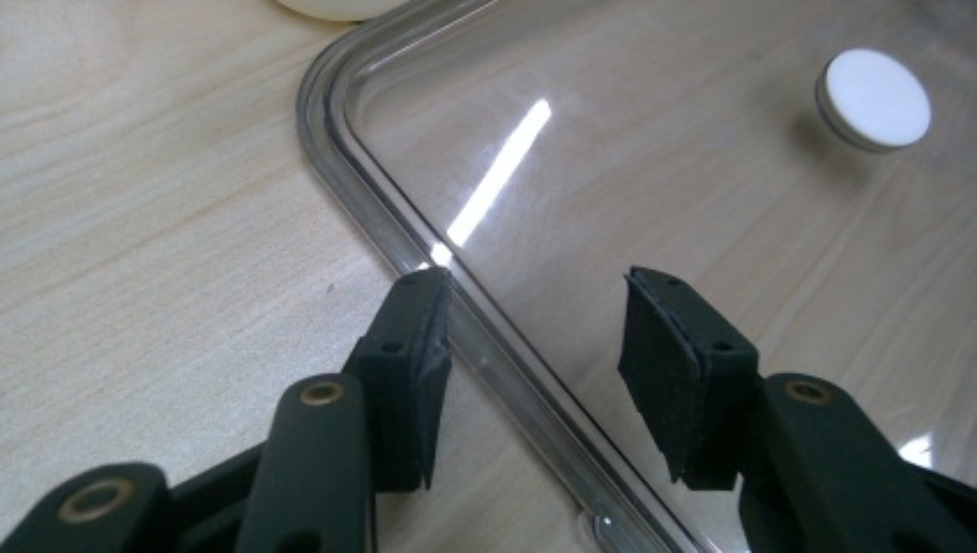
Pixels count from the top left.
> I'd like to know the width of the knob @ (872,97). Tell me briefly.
My estimate is 3.8 centimeters.
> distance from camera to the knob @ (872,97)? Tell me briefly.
16.4 centimeters, roughly.
